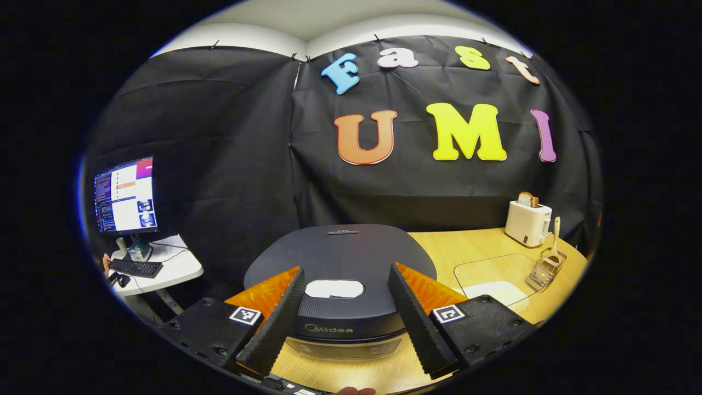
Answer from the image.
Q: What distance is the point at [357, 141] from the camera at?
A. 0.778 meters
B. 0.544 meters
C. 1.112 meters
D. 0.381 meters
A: A
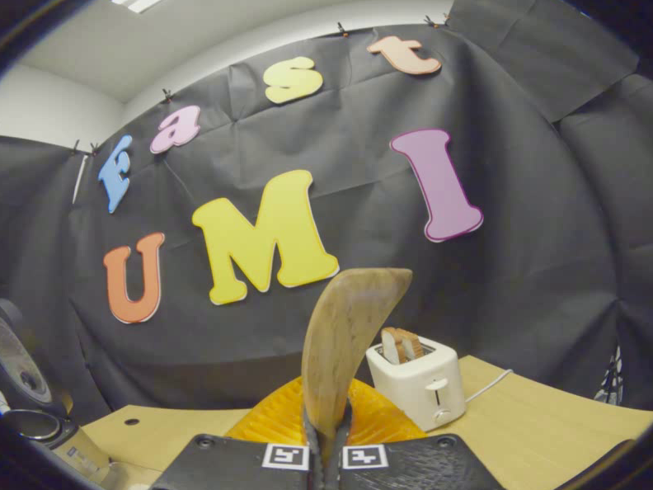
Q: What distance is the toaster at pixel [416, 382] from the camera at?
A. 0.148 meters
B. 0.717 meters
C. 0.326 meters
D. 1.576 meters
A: C
